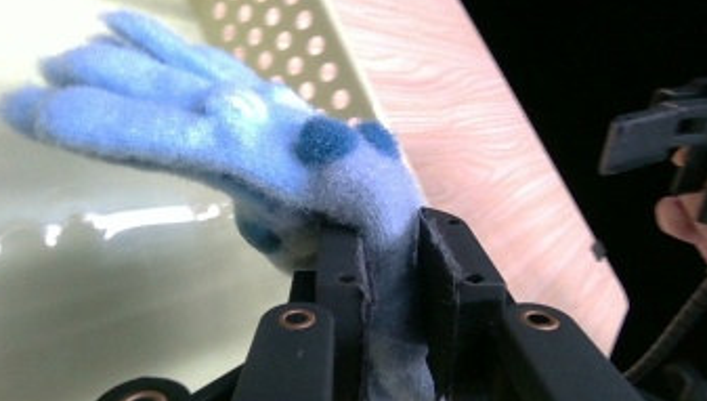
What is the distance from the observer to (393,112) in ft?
1.291

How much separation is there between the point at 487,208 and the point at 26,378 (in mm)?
381

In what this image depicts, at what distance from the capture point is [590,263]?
0.575m

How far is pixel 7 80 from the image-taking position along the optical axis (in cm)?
18.3

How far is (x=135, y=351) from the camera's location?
17.1 cm

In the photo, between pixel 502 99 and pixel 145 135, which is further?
pixel 502 99

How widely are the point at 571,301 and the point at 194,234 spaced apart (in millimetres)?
423

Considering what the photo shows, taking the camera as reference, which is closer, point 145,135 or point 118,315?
point 145,135

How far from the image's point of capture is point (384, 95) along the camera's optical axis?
0.397m

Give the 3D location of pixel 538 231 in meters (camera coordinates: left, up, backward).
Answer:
(-0.204, -0.035, -0.502)

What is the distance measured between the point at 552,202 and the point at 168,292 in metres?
0.510

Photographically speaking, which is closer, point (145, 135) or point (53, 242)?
point (145, 135)

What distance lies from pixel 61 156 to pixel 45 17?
0.234ft

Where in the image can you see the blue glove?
[252, 145]

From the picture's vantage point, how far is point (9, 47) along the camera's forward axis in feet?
0.622

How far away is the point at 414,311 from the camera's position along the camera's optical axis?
9.2 centimetres

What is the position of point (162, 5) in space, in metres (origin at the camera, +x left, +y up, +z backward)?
(0.108, 0.110, -0.260)

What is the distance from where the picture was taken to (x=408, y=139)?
1.280ft
